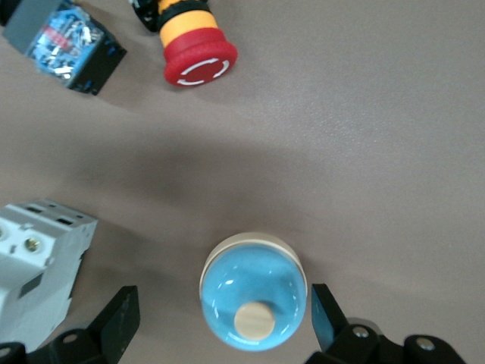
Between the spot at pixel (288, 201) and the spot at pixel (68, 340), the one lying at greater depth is the spot at pixel (288, 201).
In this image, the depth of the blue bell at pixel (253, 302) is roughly 14.3cm.
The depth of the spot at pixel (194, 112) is 16.9cm.
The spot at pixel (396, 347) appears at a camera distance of 10.2cm.
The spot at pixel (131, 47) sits 16.4cm from the camera.
